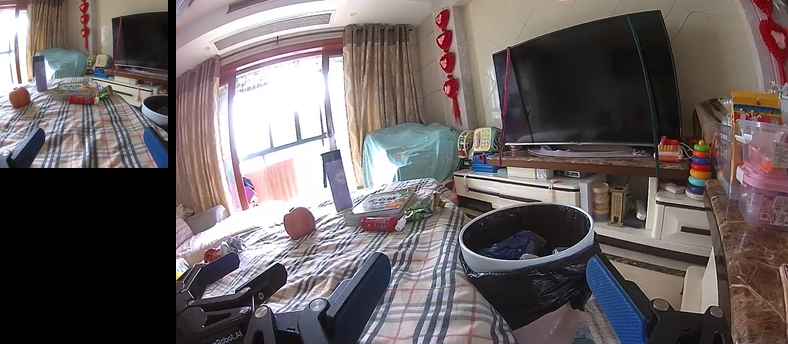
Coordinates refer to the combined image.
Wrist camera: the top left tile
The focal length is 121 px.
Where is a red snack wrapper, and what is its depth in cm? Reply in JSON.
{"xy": [81, 100], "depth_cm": 43.8}
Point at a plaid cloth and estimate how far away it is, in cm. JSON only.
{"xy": [83, 141], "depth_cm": 25.2}
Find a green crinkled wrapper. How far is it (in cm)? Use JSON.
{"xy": [105, 94], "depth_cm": 46.1}
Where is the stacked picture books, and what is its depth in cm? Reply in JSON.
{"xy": [72, 90], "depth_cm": 53.2}
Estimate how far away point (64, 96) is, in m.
0.489
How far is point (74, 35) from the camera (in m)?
2.516
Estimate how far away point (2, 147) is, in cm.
20.4
